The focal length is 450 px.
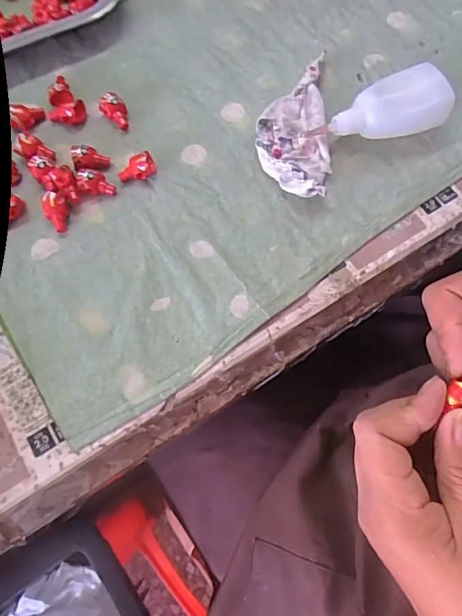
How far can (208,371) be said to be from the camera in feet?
0.869

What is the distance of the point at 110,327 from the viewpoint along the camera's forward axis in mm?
272

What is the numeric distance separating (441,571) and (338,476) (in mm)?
130

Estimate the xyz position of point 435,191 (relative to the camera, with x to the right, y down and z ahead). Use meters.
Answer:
(0.138, -0.079, 0.303)

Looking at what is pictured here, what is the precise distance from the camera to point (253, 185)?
0.308 meters

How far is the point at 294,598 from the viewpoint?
31.1 centimetres

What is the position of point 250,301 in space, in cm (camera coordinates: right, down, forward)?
(1.2, -0.4, 27.6)

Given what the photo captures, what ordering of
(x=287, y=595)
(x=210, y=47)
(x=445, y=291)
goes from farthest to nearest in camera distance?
(x=210, y=47), (x=287, y=595), (x=445, y=291)

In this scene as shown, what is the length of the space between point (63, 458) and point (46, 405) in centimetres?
3.1

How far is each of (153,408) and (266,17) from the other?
31.7 cm

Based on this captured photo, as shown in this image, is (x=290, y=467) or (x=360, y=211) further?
(x=290, y=467)

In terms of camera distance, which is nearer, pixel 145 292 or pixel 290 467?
pixel 145 292

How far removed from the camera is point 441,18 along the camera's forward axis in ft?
1.161

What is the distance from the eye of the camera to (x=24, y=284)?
0.281 m

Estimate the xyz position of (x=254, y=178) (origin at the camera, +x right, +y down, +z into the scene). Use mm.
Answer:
(16, -89, 309)

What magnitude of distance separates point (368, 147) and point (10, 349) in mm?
272

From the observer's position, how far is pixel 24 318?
0.896 feet

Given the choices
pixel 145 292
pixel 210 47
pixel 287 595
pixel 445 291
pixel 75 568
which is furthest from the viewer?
pixel 75 568

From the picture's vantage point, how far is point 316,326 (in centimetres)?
29.2

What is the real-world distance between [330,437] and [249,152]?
216 millimetres

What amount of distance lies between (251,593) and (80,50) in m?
0.440

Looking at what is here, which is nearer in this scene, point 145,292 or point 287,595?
point 145,292

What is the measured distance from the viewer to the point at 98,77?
0.339 metres
